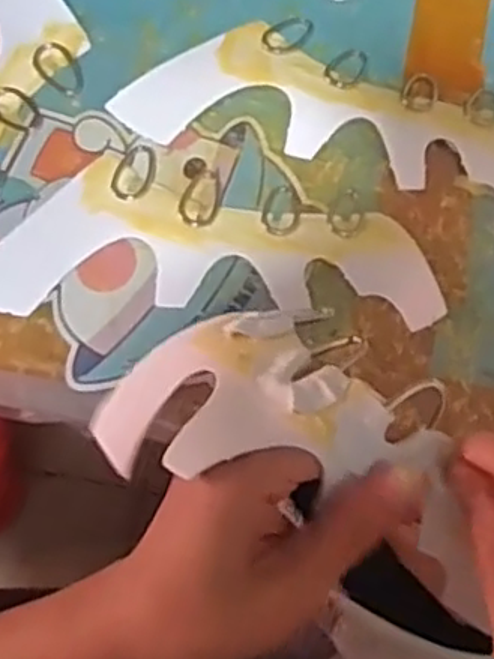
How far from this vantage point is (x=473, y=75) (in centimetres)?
45.8

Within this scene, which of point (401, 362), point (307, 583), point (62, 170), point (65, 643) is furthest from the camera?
point (62, 170)

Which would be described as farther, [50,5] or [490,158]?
[50,5]

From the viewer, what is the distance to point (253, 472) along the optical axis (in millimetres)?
265

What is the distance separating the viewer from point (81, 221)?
17.70 inches

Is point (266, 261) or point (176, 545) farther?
point (266, 261)

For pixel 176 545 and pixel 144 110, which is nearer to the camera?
pixel 176 545

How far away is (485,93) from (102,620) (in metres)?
0.33

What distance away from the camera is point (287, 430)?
0.27 meters

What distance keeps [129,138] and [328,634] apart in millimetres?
268

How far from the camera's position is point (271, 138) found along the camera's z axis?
18.03 inches

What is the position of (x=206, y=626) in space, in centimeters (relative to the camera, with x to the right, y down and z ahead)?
(-1.2, 9.2, 27.8)

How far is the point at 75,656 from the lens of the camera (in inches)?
11.96

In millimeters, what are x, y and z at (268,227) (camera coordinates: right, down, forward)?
(11, -53, 442)

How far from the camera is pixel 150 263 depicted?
443mm

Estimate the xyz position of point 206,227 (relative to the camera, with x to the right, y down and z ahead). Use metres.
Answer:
(-0.021, -0.053, 0.443)

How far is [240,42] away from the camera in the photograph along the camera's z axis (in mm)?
466

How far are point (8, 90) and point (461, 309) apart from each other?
0.27 meters

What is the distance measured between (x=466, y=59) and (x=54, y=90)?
23.0 cm

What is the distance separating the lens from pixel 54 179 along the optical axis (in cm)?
46.0

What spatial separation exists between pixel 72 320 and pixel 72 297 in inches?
0.47

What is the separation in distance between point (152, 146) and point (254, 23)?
0.10m

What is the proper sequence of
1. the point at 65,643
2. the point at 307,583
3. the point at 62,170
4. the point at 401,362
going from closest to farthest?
the point at 307,583 → the point at 65,643 → the point at 401,362 → the point at 62,170
